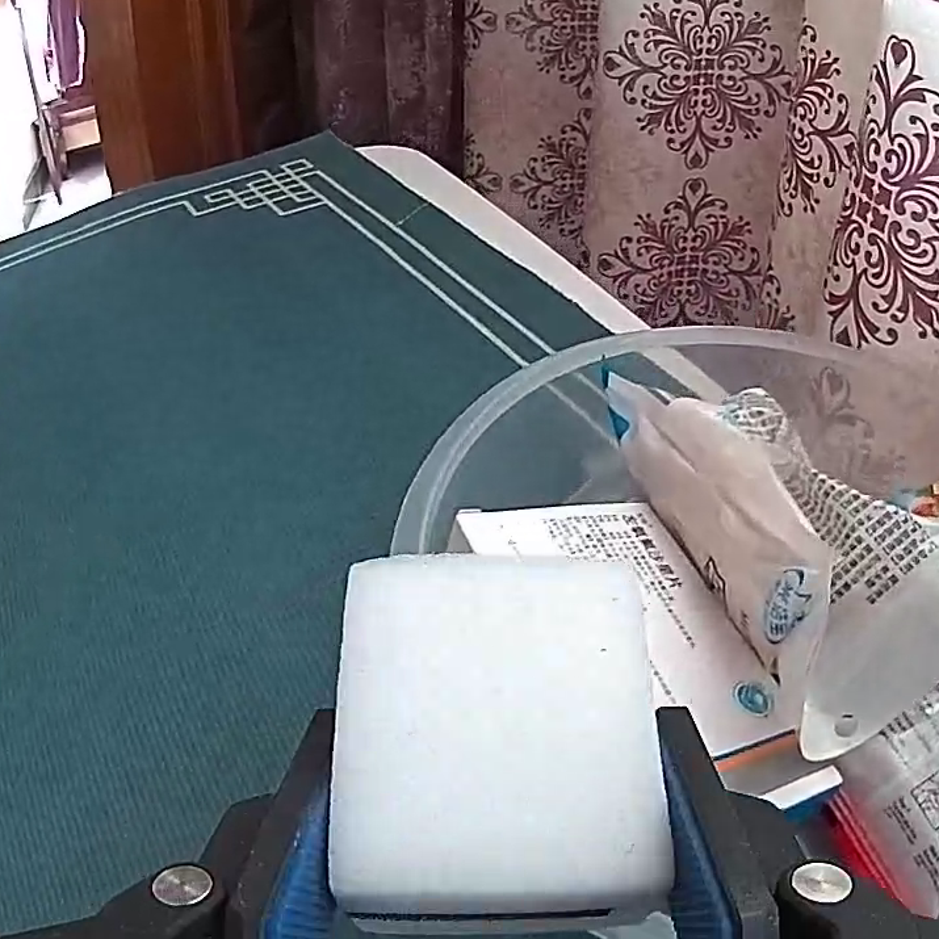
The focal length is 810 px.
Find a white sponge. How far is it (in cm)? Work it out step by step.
Position in the image: (499, 766)
Opposite edges: (335, 745), (657, 741)
Span in the image = sqrt((657 - 335)^2 + (745 - 741)^2) = 322 px
Actual span: about 4.2 cm
Depth = focal length * actual span / span in the image = 810 * 4.2 / 322 = 10.6 cm
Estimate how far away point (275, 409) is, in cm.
29.4
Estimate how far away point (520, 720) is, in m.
0.104
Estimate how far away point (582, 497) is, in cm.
25.5
